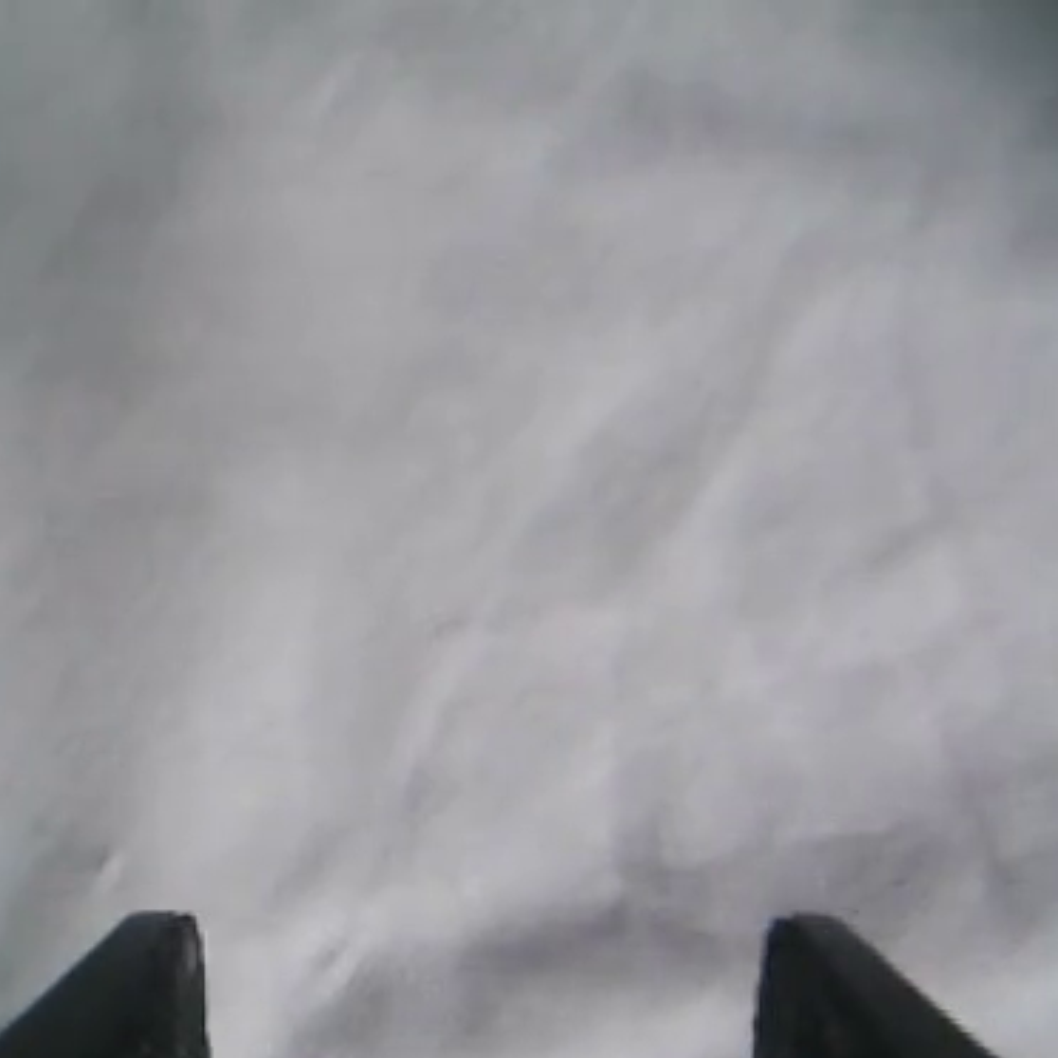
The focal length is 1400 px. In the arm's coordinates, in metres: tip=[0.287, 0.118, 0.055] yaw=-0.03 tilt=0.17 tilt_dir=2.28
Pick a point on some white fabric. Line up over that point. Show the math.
White fabric: pixel (473, 499)
Spot straight below the gripper: (525, 762)
Error right in the picture ≈ -0.007 m
Error up in the picture ≈ 0.034 m
Picture right, in the arm's axes = (cos(yaw), sin(yaw)) = (cos(-0.03), sin(-0.03)) = (1.000, -0.030)
Picture up, in the arm's axes = (-sin(yaw), cos(yaw)) = (0.030, 1.000)
Move = error right × picture right + error up × picture up = -0.007 × (1.000, -0.030) + 0.034 × (0.030, 1.000) = (-0.006, 0.034) m
New position = tip + move = (0.287, 0.118) + (-0.006, 0.034) = (0.281, 0.152) m
Length of the move = √((-0.006)² + 0.034²) = 0.035 m
Lined up before moving (within 0.02 m)? 0.035 ≥ 0.02, so no
